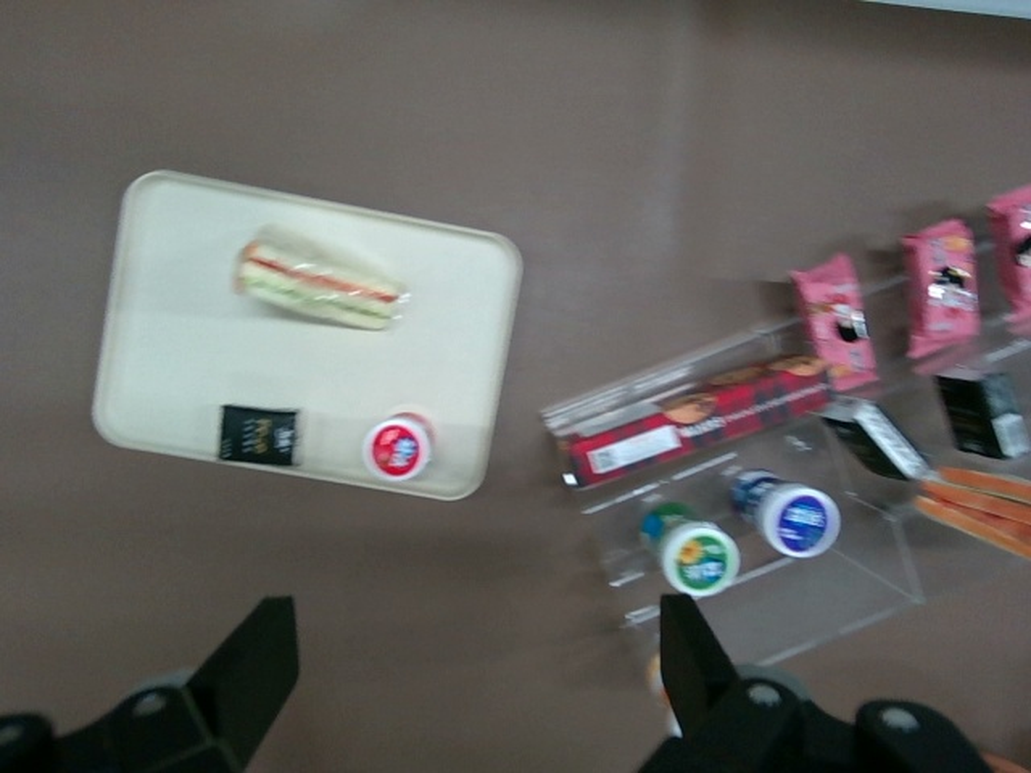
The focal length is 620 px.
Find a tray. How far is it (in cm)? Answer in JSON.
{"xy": [178, 274], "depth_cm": 59.6}
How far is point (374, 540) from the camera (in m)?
0.621
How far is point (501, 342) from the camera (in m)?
0.617
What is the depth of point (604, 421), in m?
0.585
